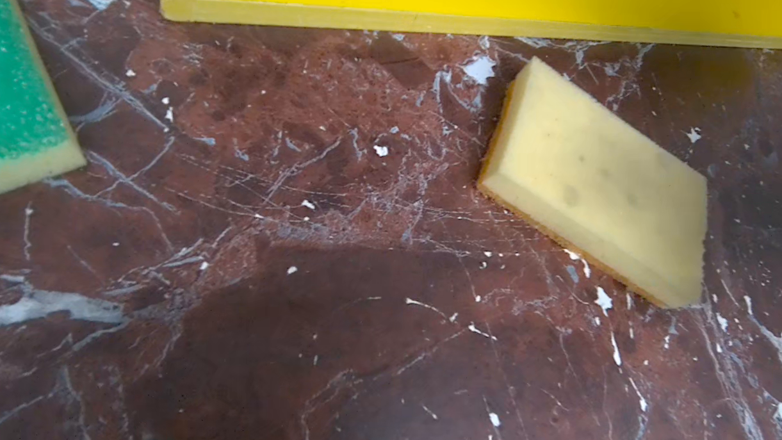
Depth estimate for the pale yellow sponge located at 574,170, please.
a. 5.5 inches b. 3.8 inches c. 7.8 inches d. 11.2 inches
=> c.
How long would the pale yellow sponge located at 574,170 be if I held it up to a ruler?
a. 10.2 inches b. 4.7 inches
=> b.
